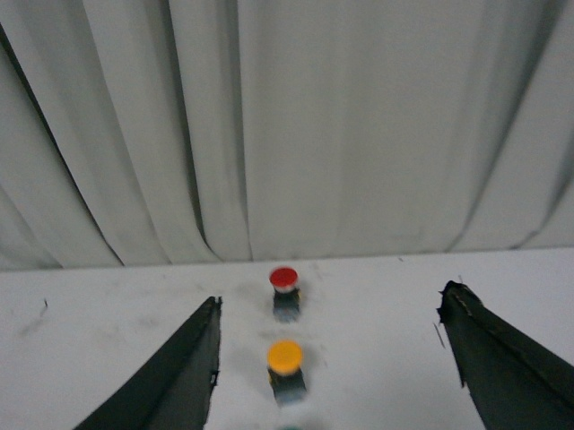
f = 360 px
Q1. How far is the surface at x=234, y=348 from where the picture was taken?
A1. The camera is 18.5in from the surface at x=234, y=348.

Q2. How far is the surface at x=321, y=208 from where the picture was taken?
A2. The camera is 20.3in from the surface at x=321, y=208.

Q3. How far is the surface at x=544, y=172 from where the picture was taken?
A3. The camera is 18.9in from the surface at x=544, y=172.

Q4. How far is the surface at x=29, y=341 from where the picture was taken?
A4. The camera is 19.8in from the surface at x=29, y=341.

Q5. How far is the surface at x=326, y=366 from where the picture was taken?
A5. The camera is 17.3in from the surface at x=326, y=366.

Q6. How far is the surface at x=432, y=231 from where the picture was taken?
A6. The camera is 21.8in from the surface at x=432, y=231.

